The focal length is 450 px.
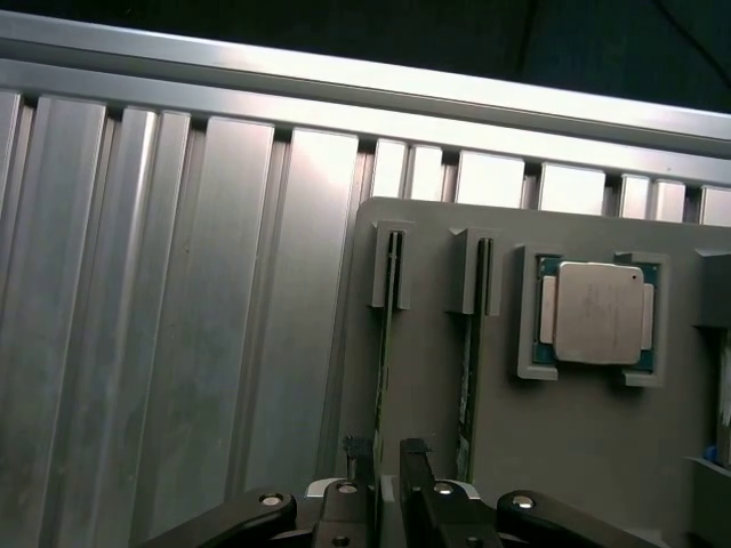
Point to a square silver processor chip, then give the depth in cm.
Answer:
[596,311], 18.9 cm

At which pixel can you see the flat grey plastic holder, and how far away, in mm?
[570,434], 200 mm

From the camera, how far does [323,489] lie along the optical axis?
4.41 inches

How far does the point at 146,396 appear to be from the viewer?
0.670 ft

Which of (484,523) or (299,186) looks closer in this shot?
(484,523)

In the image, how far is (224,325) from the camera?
20.7 centimetres

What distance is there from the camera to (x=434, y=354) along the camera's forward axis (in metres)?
0.200

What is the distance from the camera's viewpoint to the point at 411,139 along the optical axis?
0.700 feet

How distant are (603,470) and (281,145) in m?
0.211

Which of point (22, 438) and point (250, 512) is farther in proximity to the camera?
point (22, 438)

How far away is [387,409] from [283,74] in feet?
0.534

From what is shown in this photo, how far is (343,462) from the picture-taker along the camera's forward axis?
202mm

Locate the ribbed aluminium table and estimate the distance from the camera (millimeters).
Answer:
(171, 285), 207 millimeters

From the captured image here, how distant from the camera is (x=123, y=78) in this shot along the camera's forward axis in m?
0.210

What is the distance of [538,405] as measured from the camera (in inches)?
7.87

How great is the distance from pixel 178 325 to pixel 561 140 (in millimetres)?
201

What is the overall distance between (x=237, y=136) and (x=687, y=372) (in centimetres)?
23.6

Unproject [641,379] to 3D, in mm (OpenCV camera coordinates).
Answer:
(119, 43, 191)

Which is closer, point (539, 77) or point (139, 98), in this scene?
point (139, 98)

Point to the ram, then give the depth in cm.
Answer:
[384,344], 18.1 cm

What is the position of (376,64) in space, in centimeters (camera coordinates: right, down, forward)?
(0.6, -10.3, 21.4)
